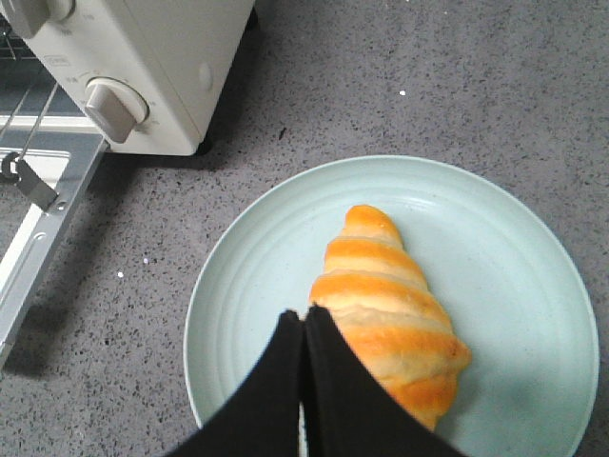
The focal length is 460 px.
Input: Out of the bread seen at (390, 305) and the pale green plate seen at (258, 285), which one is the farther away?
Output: the pale green plate
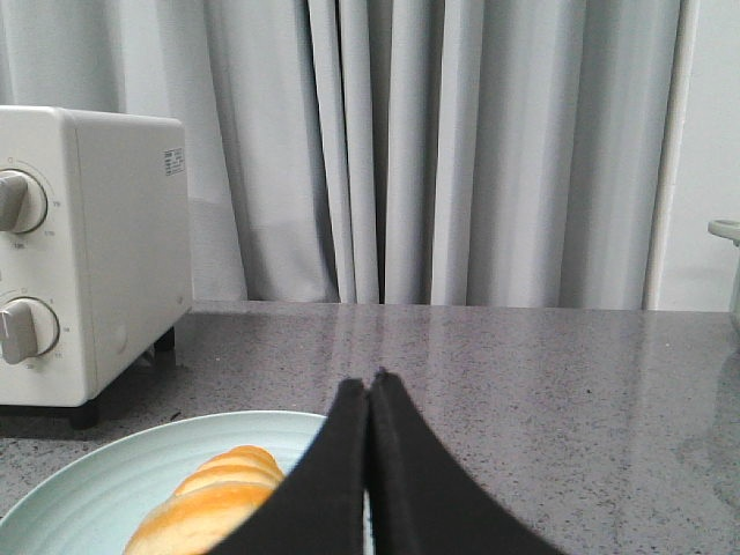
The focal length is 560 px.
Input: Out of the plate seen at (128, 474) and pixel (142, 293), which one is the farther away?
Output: pixel (142, 293)
